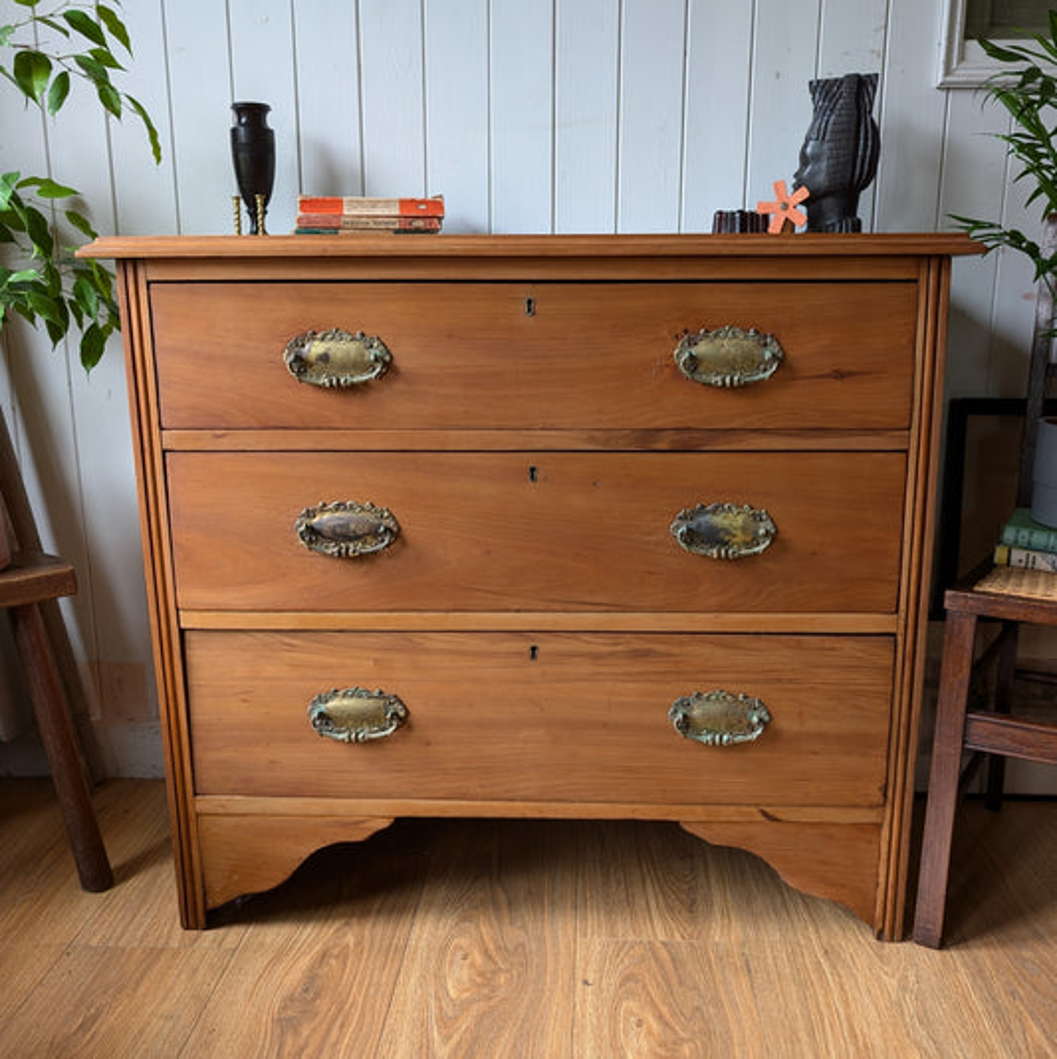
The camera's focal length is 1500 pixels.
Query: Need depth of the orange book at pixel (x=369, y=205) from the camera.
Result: 6 feet.
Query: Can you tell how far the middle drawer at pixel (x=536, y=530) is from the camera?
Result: 6 feet.
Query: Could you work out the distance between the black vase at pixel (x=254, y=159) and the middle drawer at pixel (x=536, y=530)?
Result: 2 feet.
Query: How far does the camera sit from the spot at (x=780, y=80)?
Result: 7 feet.
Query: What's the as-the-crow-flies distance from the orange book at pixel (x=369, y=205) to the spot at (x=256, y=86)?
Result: 1 foot.
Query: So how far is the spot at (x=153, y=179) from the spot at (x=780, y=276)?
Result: 3 feet.
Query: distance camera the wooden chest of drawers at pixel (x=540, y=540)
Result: 6 feet.
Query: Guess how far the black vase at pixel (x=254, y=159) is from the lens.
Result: 6 feet.
